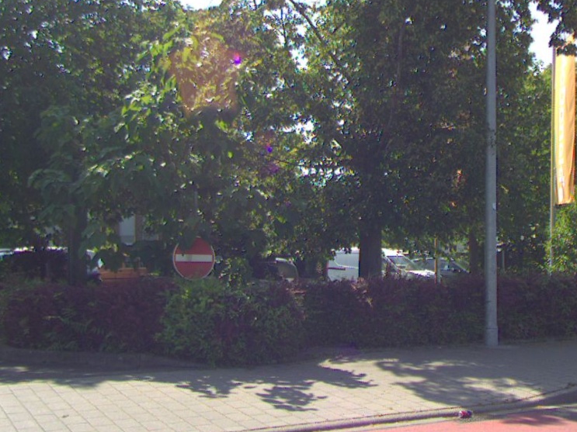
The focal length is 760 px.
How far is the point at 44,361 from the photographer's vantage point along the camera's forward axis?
10031mm

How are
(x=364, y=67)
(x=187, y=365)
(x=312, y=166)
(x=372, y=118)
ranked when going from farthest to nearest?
(x=312, y=166), (x=372, y=118), (x=364, y=67), (x=187, y=365)

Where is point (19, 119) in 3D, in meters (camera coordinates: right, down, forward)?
(-5.49, -1.88, 15.79)

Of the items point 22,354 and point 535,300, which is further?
point 535,300

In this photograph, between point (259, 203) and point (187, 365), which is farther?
point (259, 203)

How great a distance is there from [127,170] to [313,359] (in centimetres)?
345

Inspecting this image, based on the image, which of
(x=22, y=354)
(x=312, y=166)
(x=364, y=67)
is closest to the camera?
(x=22, y=354)

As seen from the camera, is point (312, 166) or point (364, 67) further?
point (312, 166)

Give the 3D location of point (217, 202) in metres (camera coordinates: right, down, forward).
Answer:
(-0.97, -0.18, 10.38)

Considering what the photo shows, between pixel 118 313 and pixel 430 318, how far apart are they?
4.41 m

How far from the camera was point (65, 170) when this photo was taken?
11.7m

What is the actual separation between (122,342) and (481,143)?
5920mm

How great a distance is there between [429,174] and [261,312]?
3490 mm

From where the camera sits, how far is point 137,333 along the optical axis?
9867 millimetres

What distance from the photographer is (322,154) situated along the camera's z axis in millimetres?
13997

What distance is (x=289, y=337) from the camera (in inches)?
408

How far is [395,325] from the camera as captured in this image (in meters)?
10.8

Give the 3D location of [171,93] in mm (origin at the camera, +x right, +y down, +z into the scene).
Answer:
(-1857, -1862, 12208)

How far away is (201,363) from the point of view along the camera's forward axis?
935 cm

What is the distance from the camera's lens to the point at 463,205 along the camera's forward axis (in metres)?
13.3

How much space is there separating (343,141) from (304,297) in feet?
9.94

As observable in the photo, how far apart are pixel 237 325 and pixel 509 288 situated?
15.7 feet

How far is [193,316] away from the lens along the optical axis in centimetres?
953
